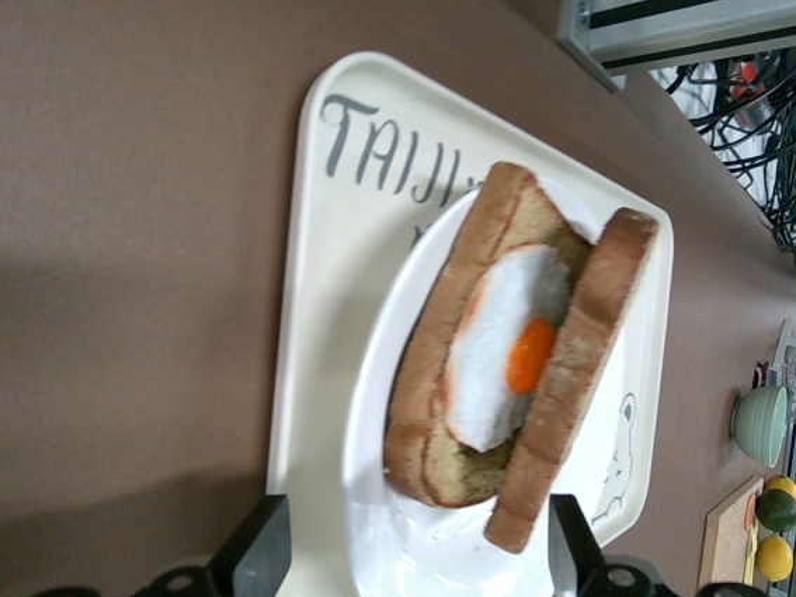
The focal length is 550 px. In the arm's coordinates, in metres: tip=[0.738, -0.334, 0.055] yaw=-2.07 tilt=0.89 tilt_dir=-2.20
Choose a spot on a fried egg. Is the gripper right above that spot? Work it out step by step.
Fried egg: at (515, 309)
Where the gripper would land: (374, 493)
Gap right in the picture ≈ 0.061 m
Gap up in the picture ≈ 0.053 m
Picture right, in the arm's axes = (cos(yaw), sin(yaw)) = (cos(-2.07), sin(-2.07)) = (-0.479, -0.878)
Picture up, in the arm's axes = (-sin(yaw), cos(yaw)) = (0.878, -0.479)
Move = gap right × picture right + gap up × picture up = 0.061 × (-0.479, -0.878) + 0.053 × (0.878, -0.479) = (0.017, -0.079) m
New position = tip + move = (0.738, -0.334) + (0.017, -0.079) = (0.755, -0.413) m
Length of the move = √(0.017² + (-0.079)²) = 0.081 m
Lined up (within 0.02 m)? 0.081 ≥ 0.02, so no
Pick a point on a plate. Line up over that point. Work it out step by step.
Plate: at (431, 579)
Where the gripper would land: (374, 493)
Gap right in the picture ≈ 0.051 m
Gap up in the picture ≈ -0.073 m
Picture right, in the arm's axes = (cos(yaw), sin(yaw)) = (cos(-2.07), sin(-2.07)) = (-0.479, -0.878)
Picture up, in the arm's axes = (-sin(yaw), cos(yaw)) = (0.878, -0.479)
Move = gap right × picture right + gap up × picture up = 0.051 × (-0.479, -0.878) + (-0.073) × (0.878, -0.479) = (-0.089, -0.010) m
New position = tip + move = (0.738, -0.334) + (-0.089, -0.010) = (0.649, -0.344) m
Length of the move = √((-0.089)² + (-0.010)²) = 0.090 m
Already lined up (within 0.02 m)? 0.090 ≥ 0.02, so no
